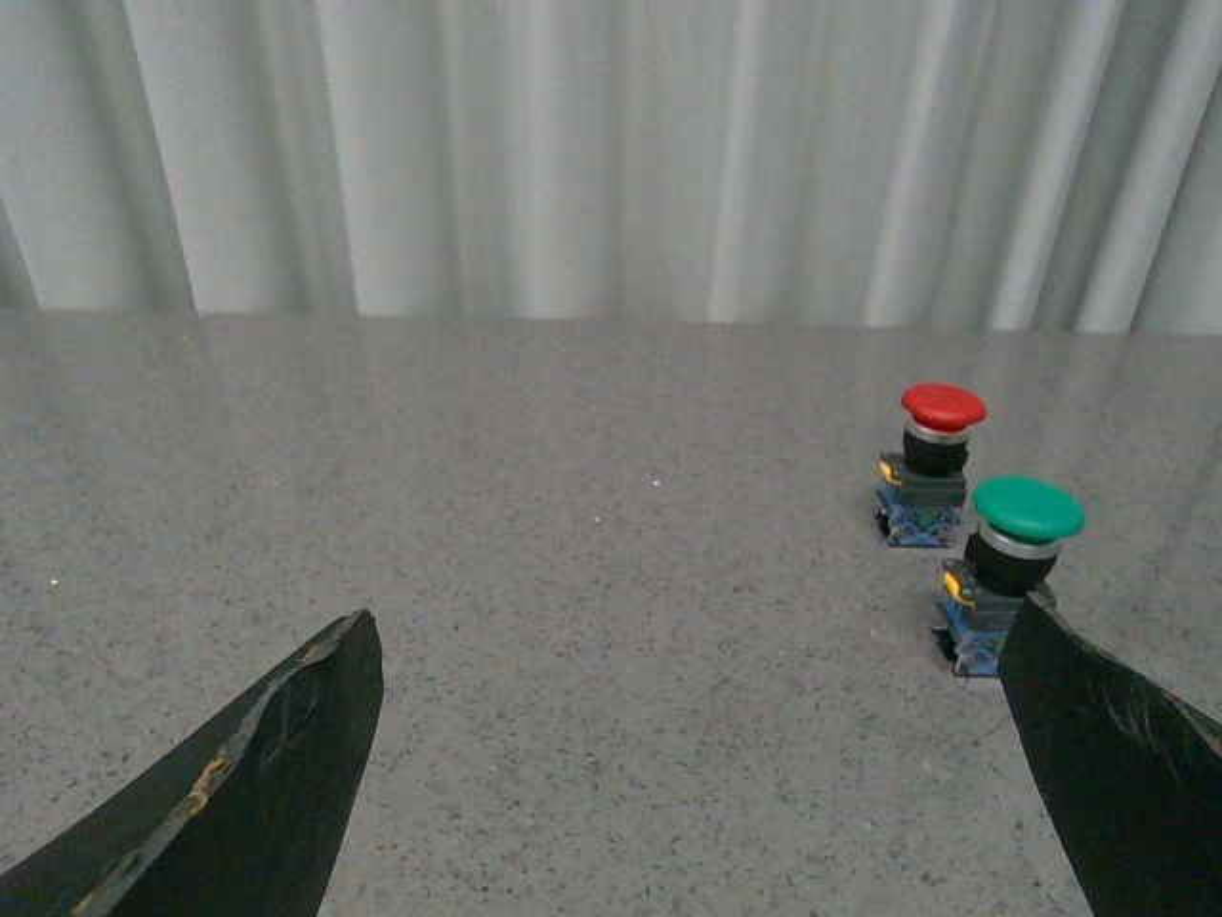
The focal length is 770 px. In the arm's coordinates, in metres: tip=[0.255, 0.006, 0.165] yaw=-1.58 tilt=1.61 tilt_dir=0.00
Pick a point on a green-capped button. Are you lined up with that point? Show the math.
Green-capped button: at (1024, 507)
Spot straight below the gripper: below the image
Error right in the image ≈ 0.141 m
Error up in the image ≈ 0.154 m
Image right, in the arm's axes = (cos(yaw), sin(yaw)) = (cos(-1.58), sin(-1.58)) = (-0.009, -1.000)
Image up, in the arm's axes = (-sin(yaw), cos(yaw)) = (1.000, -0.009)
Move = error right × image right + error up × image up = 0.141 × (-0.009, -1.000) + 0.154 × (1.000, -0.009) = (0.153, -0.142) m
Goal = tip + move = (0.255, 0.006) + (0.153, -0.142) = (0.408, -0.136) m
Length of the move = √(0.153² + (-0.142)²) = 0.209 m
Lined up (within 0.02 m)? 0.209 ≥ 0.02, so no
